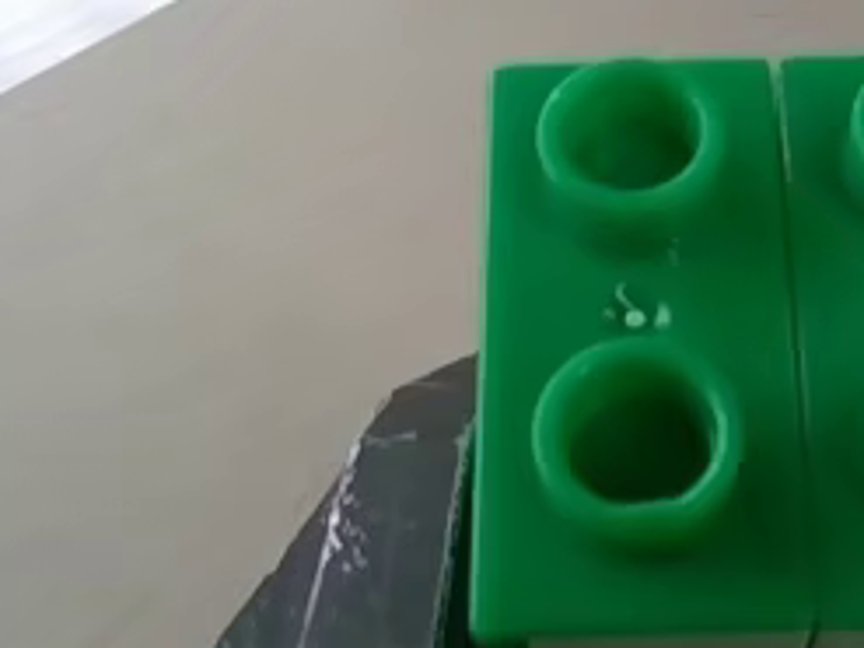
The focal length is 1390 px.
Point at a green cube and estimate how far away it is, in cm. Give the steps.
Location: (599, 523)
Edge pixels: (480, 394), (795, 384)
Apparent size = √((795 − 480)² + (394 − 384)²) = 315 px
Physical size ≈ 1.6 cm
Depth = focal length × physical size / apparent size = 1390 × 1.6 / 315 = 7.1 cm
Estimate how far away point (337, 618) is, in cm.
6.6
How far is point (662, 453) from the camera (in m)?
0.072
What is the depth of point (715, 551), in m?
0.068
